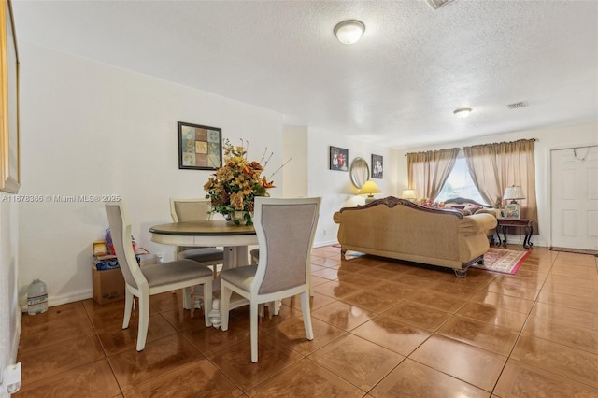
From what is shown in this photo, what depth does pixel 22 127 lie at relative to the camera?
238 cm

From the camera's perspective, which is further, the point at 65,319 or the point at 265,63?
the point at 265,63

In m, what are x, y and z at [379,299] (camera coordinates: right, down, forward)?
(0.76, 0.94, 2.61)

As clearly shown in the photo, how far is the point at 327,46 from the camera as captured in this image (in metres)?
2.47

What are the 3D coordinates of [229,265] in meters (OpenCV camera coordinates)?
(-0.61, 0.58, 2.43)

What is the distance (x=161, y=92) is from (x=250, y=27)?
1.51 metres

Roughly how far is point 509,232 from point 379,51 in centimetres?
508

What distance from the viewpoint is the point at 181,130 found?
10.8 feet

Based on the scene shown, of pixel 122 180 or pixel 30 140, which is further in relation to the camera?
pixel 122 180

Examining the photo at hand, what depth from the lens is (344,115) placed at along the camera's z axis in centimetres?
457

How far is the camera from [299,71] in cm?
298

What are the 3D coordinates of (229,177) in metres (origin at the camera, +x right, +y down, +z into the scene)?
(-0.55, -0.17, 2.19)

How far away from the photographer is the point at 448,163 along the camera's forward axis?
6.59 m

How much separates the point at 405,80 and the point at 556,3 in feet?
4.60

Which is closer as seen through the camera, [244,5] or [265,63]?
[244,5]

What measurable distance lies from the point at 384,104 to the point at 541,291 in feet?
9.44

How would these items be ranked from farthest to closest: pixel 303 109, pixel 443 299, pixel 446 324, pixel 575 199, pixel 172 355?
1. pixel 575 199
2. pixel 303 109
3. pixel 443 299
4. pixel 446 324
5. pixel 172 355

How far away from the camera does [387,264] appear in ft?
12.9

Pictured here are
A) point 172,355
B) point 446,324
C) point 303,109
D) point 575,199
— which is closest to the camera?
point 172,355

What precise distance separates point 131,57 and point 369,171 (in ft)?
17.3

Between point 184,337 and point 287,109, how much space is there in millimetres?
3333

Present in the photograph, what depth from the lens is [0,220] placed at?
1109mm

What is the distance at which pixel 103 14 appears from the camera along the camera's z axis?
207cm
